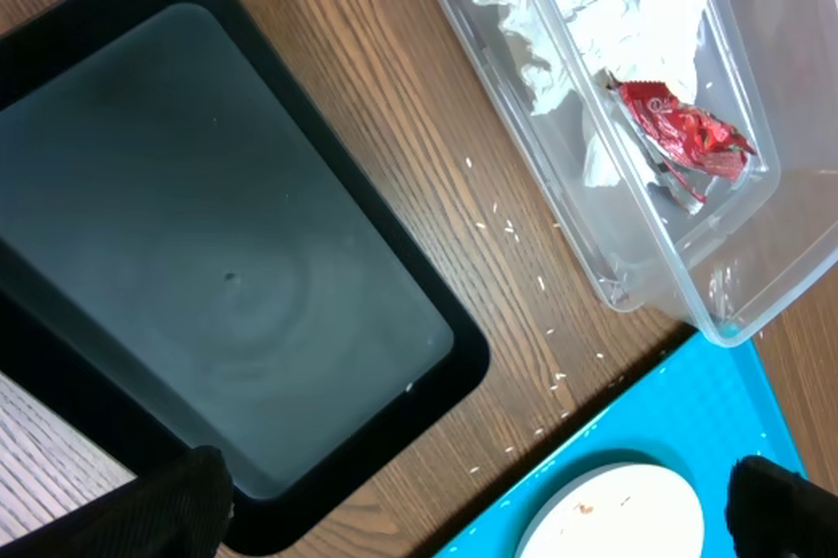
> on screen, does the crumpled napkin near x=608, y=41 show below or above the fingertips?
Above.
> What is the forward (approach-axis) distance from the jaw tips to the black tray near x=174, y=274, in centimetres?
18.7 centimetres.
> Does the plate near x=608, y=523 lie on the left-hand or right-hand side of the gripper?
Right.
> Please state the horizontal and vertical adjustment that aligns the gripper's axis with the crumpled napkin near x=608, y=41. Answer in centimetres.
Right by 8.0 centimetres; up by 6.9 centimetres.
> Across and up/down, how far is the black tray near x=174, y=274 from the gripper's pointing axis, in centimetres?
Left by 16.7 centimetres; down by 4.5 centimetres.
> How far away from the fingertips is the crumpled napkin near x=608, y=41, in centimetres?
31.0 centimetres.
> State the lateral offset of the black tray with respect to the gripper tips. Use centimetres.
Left by 16.7 centimetres.
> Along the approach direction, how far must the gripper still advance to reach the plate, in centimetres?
23.3 centimetres.
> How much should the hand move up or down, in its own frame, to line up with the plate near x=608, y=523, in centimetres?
Down by 29.3 centimetres.
